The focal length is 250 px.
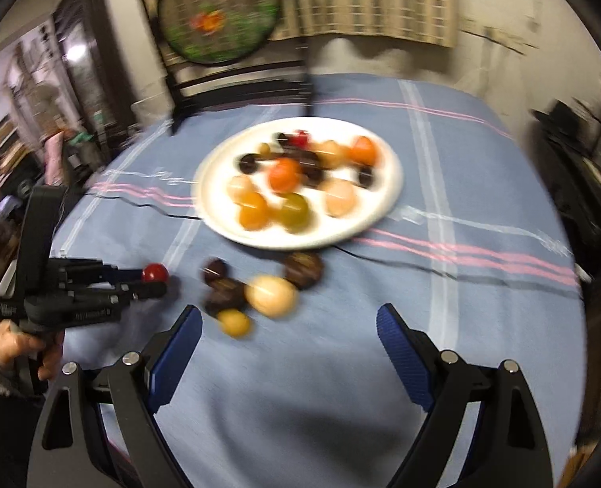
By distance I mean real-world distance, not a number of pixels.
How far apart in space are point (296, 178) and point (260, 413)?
9.85 inches

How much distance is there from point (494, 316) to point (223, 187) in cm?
36.0

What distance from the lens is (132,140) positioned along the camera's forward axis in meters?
1.125

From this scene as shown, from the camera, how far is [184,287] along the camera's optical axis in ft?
0.811

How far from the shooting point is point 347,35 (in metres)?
0.744

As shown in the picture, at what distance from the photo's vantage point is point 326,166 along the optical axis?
0.990 feet

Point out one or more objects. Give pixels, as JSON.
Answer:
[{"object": "round painted screen", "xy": [216, 20]}]

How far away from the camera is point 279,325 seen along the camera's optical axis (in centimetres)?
20.9

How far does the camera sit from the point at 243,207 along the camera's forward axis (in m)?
0.254

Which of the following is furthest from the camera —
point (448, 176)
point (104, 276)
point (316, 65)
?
point (316, 65)

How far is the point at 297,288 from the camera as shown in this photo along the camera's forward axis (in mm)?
225

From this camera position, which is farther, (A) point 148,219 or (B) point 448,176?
(A) point 148,219

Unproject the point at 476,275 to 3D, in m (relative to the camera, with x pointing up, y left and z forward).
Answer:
(-0.032, -0.178, 0.198)

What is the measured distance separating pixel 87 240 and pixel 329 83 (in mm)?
645

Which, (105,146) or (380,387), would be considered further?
(105,146)

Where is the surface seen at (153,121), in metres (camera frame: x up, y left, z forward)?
(0.642, 0.764, 0.990)

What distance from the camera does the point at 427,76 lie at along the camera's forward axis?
31.21 inches

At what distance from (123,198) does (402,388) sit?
49.9 centimetres
